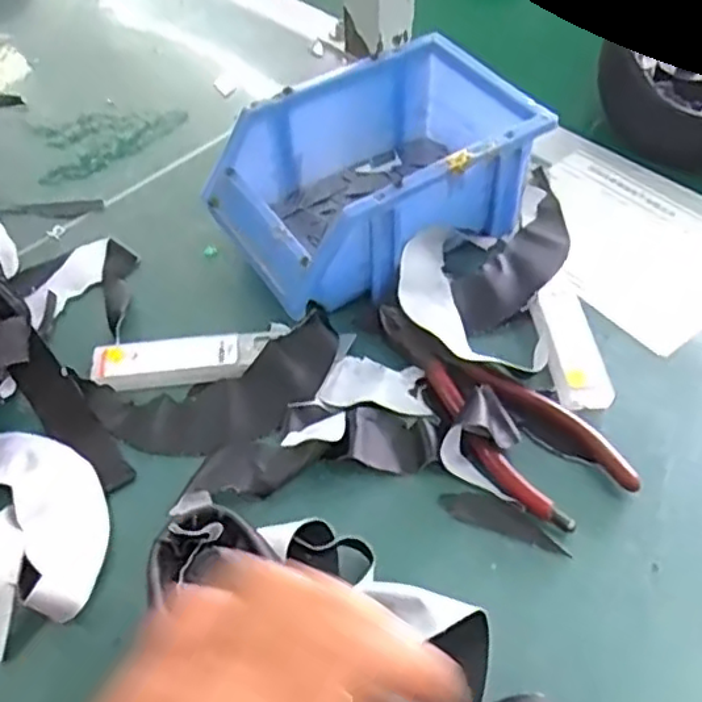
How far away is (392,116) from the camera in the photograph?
0.50 metres

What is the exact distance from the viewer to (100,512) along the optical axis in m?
0.35

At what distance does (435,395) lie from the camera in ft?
1.28

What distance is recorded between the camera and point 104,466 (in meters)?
0.37

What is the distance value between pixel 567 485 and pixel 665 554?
0.170 feet

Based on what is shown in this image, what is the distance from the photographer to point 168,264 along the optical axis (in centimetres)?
49.6

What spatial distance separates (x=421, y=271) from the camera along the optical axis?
0.42 metres

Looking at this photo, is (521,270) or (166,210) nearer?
(521,270)

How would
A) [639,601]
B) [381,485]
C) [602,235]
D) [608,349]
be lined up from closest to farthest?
[639,601]
[381,485]
[608,349]
[602,235]

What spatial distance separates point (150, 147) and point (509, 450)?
1.182ft

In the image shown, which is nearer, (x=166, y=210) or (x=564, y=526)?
(x=564, y=526)

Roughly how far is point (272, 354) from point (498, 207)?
16.1 centimetres

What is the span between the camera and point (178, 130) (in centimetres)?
56.8

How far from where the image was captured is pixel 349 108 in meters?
0.47

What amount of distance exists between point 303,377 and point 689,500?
0.20 m

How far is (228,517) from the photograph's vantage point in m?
0.31

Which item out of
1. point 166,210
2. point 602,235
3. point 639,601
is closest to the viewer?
point 639,601

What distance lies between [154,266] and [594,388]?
29.6cm

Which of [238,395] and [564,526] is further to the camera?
[238,395]

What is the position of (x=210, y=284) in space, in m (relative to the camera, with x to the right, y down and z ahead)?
(-0.091, -0.043, 0.478)

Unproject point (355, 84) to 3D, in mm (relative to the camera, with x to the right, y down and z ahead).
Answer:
(3, -168, 465)

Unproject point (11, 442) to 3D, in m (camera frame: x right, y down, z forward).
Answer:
(-0.173, 0.046, 0.374)

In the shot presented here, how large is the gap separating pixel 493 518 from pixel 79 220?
1.099 ft
